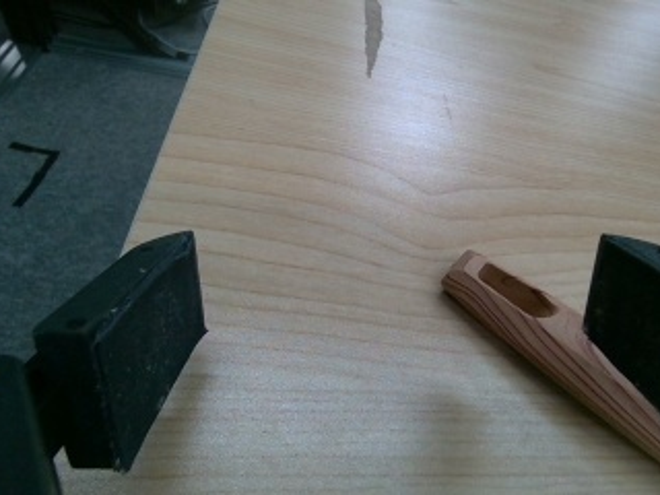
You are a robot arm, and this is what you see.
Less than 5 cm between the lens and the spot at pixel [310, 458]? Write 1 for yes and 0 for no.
0
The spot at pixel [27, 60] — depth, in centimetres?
119.7 cm
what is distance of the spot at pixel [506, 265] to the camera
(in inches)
5.7 in
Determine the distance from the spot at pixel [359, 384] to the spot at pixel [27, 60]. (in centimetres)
144.3 cm
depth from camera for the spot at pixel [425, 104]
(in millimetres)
191 mm
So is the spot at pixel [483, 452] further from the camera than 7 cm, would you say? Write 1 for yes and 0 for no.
1
